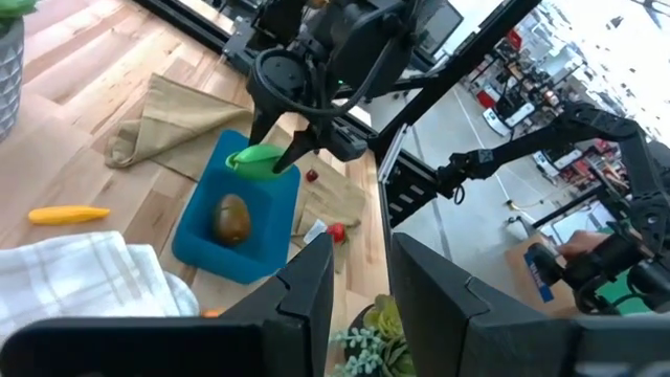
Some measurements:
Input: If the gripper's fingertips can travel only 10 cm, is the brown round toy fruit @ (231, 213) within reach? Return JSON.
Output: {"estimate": false}
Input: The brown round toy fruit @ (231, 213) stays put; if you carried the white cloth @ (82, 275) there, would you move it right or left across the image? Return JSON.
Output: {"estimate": "right"}
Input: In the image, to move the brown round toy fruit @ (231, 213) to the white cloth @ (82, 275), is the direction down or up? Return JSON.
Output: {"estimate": "down"}
